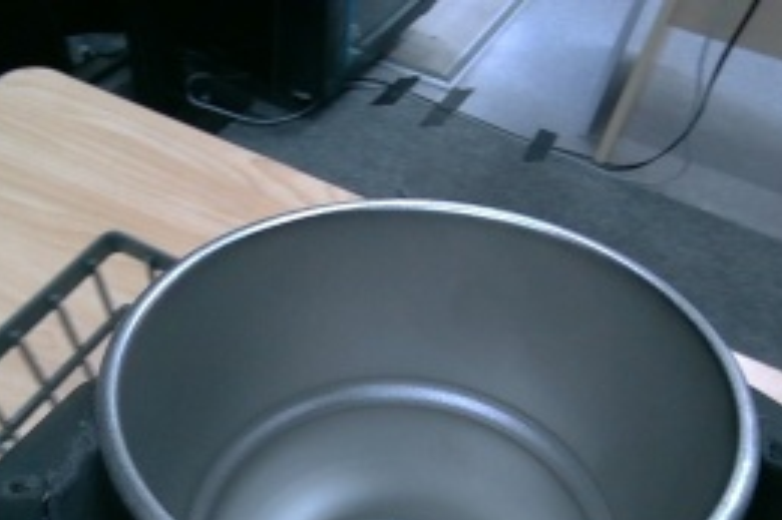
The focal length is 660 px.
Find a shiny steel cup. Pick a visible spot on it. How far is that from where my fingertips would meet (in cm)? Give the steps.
Where the fingertips would meet: at (402, 398), depth ≈ 11.2 cm
Shiny steel cup: at (428, 416), depth ≈ 11.9 cm
Ahead = object depth - fingertip depth = 11.9 - 11.2 = 0.7 cm
Right of the fingertips ≈ 0.5 cm
Down from the fingertips ≈ 0.4 cm
Distance = √(ahead² + right² + down²) = √(0.7² + 0.5² + 0.4²) = 0.9 cm
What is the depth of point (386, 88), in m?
1.685
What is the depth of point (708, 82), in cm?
167.4
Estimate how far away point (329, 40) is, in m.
1.475
